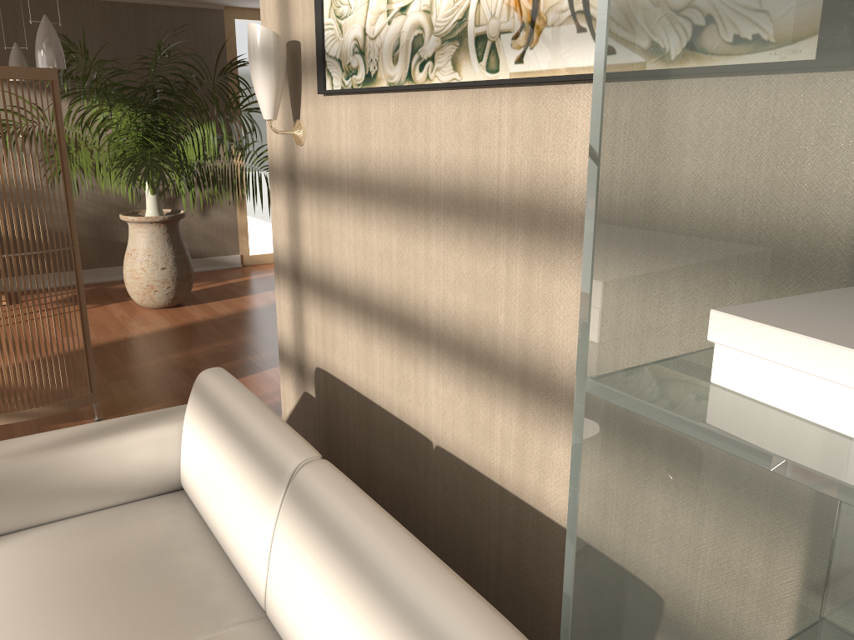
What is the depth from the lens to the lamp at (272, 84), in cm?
225.1
